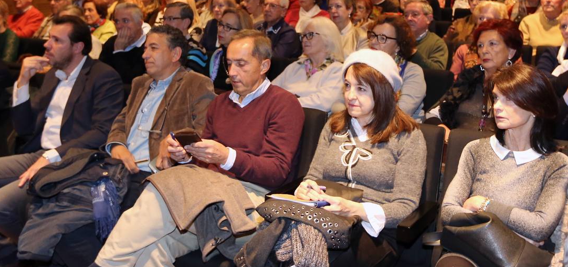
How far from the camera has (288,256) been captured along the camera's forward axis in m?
2.17

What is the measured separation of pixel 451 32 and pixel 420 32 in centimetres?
93

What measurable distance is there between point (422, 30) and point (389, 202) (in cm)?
261

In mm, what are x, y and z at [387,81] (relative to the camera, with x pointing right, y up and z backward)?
(427, 216, -2561)

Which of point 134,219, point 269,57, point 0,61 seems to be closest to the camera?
point 134,219

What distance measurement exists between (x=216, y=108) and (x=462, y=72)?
1.37 m

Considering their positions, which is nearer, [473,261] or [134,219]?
[473,261]

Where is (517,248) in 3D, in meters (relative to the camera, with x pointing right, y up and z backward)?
(0.74, -0.36, -1.93)

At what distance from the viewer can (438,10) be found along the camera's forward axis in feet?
24.0

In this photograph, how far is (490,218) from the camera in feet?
6.45

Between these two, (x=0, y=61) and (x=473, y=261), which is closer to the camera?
(x=473, y=261)

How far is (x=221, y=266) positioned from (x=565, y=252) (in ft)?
4.13

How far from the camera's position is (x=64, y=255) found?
2938mm

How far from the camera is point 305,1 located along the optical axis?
6.88 m

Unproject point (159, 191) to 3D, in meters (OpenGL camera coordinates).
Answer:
(-0.48, -0.22, -2.48)

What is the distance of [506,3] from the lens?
21.4 ft

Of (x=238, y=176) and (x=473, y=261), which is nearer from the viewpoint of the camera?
(x=473, y=261)

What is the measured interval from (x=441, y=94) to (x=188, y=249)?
6.39 feet

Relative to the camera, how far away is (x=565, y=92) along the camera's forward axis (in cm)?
280

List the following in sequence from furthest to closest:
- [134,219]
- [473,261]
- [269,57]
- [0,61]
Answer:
[0,61] > [269,57] > [134,219] > [473,261]

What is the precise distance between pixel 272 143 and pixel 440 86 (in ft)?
4.88

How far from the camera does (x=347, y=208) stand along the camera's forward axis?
7.33 ft

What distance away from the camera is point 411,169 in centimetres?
240
